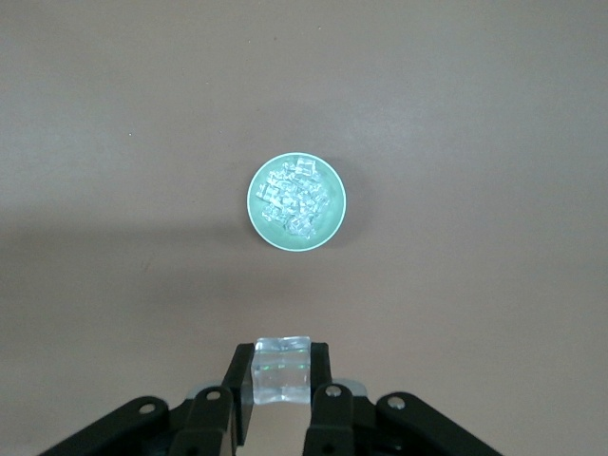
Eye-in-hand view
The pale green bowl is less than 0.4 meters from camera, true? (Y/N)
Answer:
N
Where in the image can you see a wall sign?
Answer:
not in this picture
